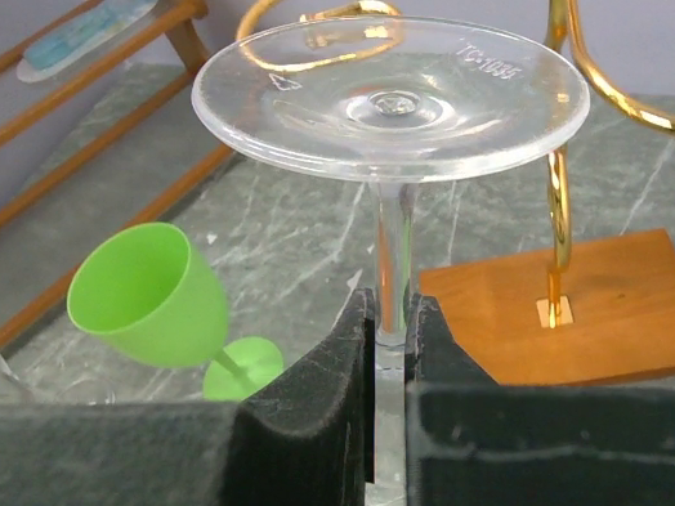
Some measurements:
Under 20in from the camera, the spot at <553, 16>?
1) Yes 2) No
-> 1
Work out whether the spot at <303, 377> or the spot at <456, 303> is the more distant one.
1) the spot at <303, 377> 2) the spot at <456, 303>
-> 2
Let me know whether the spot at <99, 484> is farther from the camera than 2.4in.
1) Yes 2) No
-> 2
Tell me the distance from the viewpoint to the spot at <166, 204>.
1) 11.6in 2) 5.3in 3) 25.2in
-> 3
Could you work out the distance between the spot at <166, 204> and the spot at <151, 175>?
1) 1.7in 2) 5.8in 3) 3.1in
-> 3
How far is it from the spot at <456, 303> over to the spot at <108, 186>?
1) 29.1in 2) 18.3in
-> 2
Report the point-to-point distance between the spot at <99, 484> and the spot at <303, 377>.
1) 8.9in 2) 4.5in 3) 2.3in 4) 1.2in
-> 3
